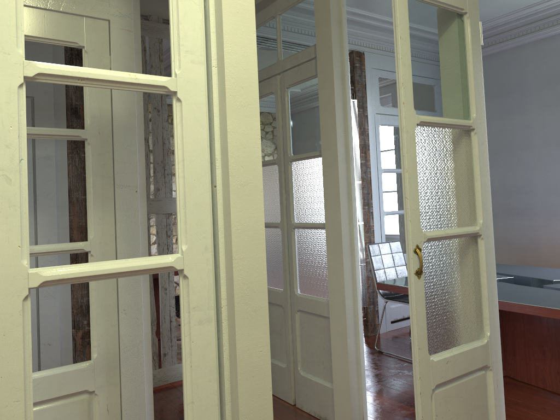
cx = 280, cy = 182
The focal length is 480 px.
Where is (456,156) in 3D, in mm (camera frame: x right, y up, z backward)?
(702, 104, -1922)

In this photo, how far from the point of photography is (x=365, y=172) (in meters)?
4.74

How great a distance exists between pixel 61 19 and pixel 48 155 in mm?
1567

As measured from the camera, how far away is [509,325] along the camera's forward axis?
3.43m

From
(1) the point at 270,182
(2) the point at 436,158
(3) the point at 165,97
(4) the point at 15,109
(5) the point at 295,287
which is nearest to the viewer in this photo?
(4) the point at 15,109

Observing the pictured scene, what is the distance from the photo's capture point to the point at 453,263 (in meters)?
1.87

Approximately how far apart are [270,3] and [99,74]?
2.42 meters

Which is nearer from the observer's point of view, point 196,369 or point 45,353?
point 196,369

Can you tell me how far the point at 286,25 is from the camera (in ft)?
10.4

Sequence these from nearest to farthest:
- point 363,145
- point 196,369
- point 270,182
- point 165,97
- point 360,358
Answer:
point 196,369 < point 360,358 < point 270,182 < point 165,97 < point 363,145

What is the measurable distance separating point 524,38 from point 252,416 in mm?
4733

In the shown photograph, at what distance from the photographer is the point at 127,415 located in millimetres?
1902

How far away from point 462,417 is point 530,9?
398 cm

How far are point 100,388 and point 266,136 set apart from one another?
6.47 feet

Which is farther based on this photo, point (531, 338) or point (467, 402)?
point (531, 338)

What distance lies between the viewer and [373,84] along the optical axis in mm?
4893

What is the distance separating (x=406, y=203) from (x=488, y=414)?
0.95 m

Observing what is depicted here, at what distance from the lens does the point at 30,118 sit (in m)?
3.15

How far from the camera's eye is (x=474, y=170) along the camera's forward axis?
1.98 meters

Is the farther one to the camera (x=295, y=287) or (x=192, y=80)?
(x=295, y=287)

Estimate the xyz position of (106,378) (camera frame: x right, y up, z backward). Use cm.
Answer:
(-67, -76, -188)

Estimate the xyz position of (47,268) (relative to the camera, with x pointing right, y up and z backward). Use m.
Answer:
(-0.49, -0.18, -1.02)

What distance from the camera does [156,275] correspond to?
14.3 ft
